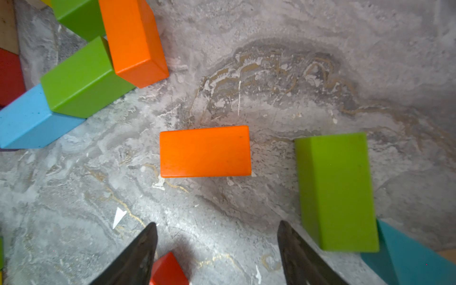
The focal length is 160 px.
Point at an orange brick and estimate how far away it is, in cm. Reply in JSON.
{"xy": [205, 151], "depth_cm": 10.2}
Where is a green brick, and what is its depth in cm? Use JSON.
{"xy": [335, 192], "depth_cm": 8.9}
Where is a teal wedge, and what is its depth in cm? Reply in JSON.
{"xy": [406, 259], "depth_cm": 8.3}
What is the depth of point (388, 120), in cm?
11.3
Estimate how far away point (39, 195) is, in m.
0.157
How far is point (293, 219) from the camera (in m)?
0.119
